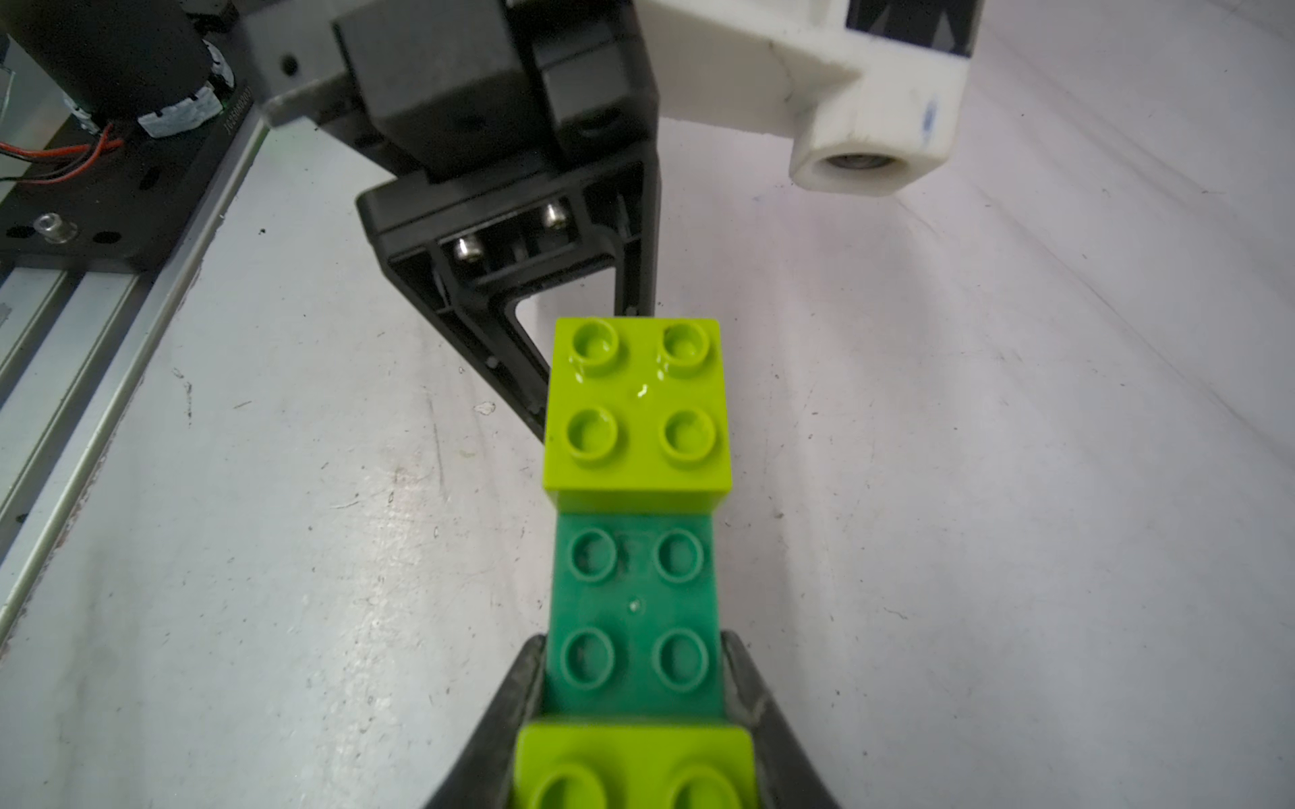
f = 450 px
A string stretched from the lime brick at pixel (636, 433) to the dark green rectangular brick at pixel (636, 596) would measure 2.6 cm.
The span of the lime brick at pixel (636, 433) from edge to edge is 3.1 cm.
